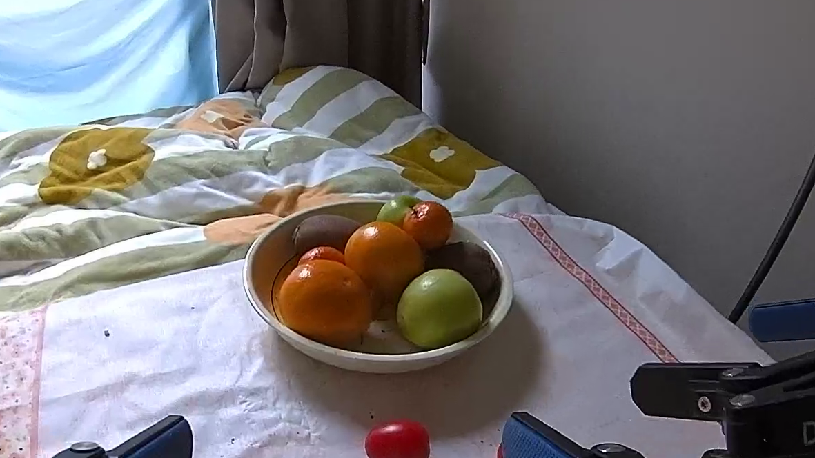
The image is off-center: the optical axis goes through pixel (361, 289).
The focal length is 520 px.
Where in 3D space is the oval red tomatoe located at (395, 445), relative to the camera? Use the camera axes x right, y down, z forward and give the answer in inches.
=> (1.0, 3.1, 10.8)
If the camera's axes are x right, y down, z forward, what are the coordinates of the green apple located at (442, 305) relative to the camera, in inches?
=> (2.4, 0.0, 12.8)
